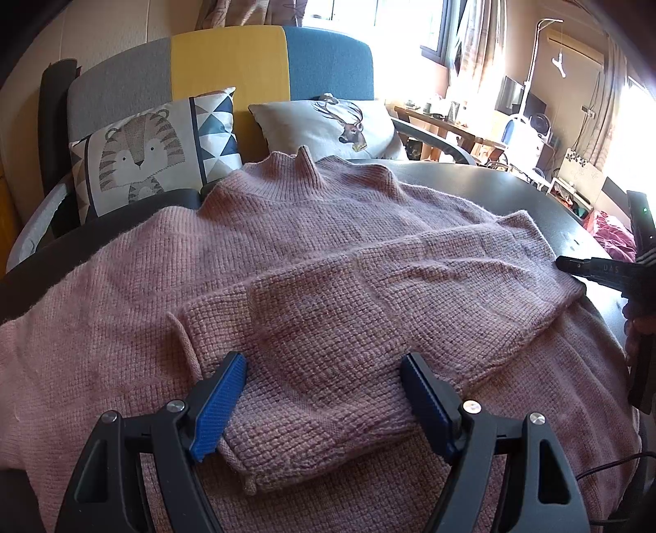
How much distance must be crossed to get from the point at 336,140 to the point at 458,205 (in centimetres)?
49.8

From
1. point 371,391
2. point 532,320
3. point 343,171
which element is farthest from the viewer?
point 343,171

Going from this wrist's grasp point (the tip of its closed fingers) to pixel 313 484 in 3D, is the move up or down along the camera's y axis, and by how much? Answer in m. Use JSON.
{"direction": "down", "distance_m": 0.043}

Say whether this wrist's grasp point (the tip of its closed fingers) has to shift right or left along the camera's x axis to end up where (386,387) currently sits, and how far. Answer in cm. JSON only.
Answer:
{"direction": "right", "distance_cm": 2.7}

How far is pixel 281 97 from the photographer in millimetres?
611

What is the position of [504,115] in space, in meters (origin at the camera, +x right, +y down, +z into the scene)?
(1.268, -1.195, 1.105)

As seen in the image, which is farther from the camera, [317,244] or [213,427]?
[317,244]

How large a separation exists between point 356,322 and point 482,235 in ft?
0.51

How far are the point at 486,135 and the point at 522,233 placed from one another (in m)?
1.31

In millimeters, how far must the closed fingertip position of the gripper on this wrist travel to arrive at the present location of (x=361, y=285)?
41

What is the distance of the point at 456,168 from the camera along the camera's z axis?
0.41 metres

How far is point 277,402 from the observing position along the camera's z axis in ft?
0.30

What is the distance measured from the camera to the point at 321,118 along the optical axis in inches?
23.38

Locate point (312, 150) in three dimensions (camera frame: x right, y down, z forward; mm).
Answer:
(-27, -357, 597)

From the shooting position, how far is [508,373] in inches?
4.12

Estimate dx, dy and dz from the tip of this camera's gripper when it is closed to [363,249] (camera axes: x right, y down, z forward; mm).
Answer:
(25, -57, 21)

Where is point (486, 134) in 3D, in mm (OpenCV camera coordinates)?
(974, -902, 1062)

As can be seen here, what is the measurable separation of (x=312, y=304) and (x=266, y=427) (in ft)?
0.20

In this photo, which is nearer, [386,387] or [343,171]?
[386,387]

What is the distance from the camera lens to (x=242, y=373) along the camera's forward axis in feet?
0.32

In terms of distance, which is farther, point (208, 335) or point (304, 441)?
point (208, 335)

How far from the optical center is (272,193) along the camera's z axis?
0.21 meters

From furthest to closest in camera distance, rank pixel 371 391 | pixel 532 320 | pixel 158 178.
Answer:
pixel 158 178
pixel 532 320
pixel 371 391

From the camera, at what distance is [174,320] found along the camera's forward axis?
10.8cm

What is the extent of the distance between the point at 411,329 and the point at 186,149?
63.1 cm

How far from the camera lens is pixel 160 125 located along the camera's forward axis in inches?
16.97

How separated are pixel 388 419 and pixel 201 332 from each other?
90mm
